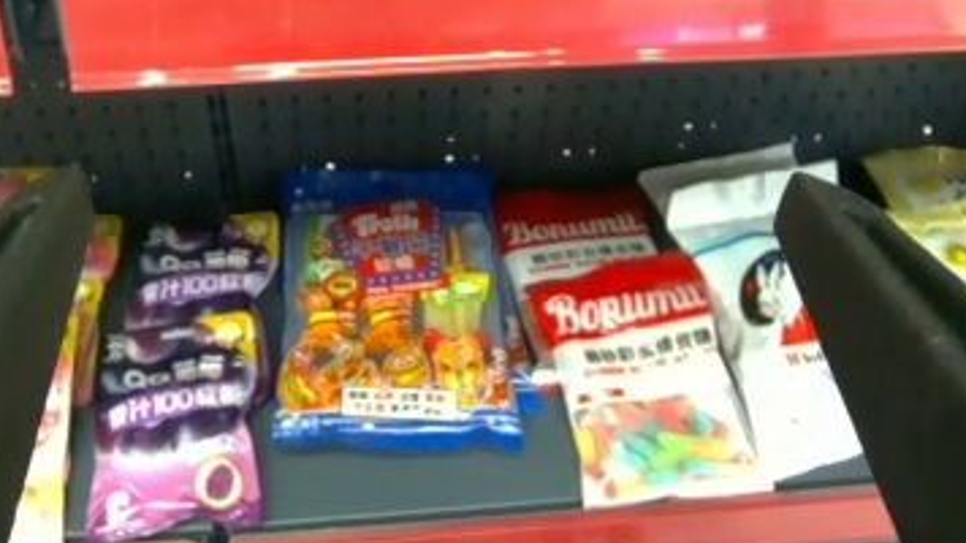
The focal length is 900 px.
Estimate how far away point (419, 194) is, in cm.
68.4
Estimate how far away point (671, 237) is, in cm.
66.9
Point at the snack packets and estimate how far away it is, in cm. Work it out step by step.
Position in the image: (375, 305)
Edge pixels: (286, 309), (503, 309)
Size in the image = 503 - 286 = 217 px
True size: about 15.1 cm
Depth = focal length * true size / size in the image = 900 * 15.1 / 217 = 62.6 cm
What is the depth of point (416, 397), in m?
0.577
